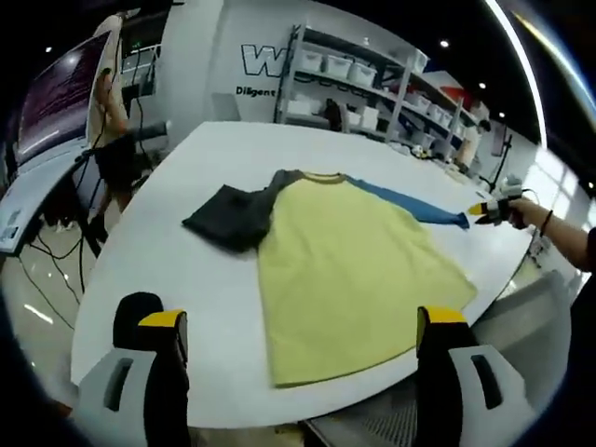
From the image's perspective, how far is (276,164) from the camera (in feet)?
1.71

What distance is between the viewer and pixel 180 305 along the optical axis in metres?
0.17

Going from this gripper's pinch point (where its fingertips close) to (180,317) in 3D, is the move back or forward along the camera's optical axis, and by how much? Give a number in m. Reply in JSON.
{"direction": "back", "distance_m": 0.043}

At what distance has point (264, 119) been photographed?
7.890ft

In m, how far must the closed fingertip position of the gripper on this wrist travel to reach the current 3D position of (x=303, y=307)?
0.09

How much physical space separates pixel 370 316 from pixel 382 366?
66mm

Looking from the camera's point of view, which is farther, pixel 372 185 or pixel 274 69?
pixel 274 69

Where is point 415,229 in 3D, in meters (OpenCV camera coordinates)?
(0.250, 0.013, 0.385)

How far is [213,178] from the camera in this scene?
404 mm

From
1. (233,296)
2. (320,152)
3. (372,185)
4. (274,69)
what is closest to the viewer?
(233,296)

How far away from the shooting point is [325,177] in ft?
1.60

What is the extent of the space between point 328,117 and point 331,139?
1.47 m

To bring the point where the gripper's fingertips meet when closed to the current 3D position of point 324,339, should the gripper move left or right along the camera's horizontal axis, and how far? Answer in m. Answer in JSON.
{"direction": "right", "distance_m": 0.025}

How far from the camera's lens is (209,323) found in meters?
0.17

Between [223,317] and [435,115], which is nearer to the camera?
[223,317]

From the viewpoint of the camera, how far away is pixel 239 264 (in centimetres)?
23.9

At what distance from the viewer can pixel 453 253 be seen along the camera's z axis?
34.1 cm

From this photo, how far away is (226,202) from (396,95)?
2.95 metres

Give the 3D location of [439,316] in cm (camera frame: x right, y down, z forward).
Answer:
(7.2, 4.9, 7.7)

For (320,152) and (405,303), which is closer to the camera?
(405,303)

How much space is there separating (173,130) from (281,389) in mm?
2583

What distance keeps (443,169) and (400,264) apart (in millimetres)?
1400

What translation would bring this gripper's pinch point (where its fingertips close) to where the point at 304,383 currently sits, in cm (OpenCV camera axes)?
(0.4, 9.6, 1.3)

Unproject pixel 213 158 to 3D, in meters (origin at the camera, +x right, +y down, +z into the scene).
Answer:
(-0.248, -0.181, 0.492)

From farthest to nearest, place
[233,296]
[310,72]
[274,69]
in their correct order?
[274,69], [310,72], [233,296]

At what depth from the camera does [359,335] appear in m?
0.18

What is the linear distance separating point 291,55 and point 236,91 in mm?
857
